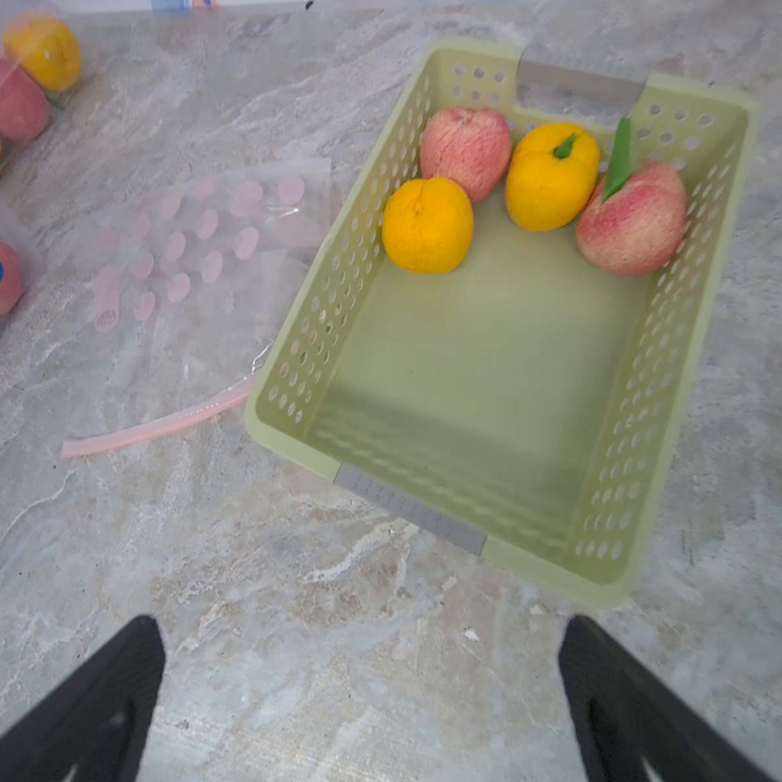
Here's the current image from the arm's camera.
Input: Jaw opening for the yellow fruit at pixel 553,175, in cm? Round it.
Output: approx. 6 centimetres
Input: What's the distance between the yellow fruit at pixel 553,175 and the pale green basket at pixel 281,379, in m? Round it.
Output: approx. 0.23 metres
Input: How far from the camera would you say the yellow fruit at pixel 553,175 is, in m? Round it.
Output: approx. 0.31 metres
